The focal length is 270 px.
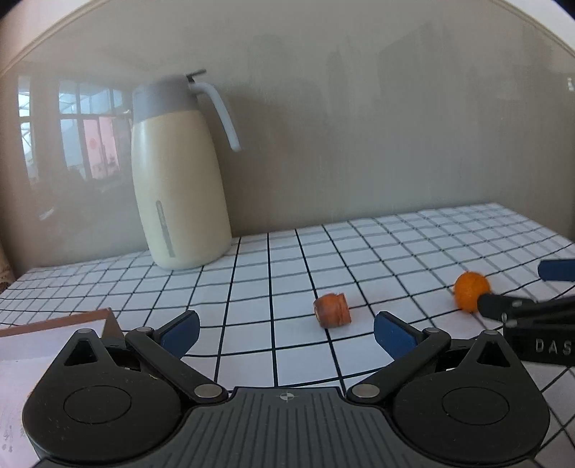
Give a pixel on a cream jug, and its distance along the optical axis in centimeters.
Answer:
(178, 194), 32.4 centimeters

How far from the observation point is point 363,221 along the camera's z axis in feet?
1.500

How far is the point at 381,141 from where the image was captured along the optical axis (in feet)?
1.411

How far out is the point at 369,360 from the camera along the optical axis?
189 mm

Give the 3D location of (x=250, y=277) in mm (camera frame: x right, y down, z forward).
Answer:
(-46, 35, 328)

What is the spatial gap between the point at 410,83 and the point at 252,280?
0.439 metres

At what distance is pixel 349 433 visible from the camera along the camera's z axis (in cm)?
4.6

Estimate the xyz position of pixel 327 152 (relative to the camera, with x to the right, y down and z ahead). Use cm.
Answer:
(6.7, -16.3, 43.2)

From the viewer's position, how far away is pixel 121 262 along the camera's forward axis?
0.414 m

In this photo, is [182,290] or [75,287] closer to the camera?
[182,290]

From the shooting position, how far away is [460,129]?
1.392ft

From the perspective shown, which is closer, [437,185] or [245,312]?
[245,312]

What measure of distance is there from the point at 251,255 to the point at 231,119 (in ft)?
0.627

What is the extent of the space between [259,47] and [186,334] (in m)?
0.441

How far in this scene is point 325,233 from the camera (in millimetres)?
429

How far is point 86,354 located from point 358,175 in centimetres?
46.1

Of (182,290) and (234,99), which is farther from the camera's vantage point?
(234,99)

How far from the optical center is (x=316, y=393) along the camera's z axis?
0.061 meters
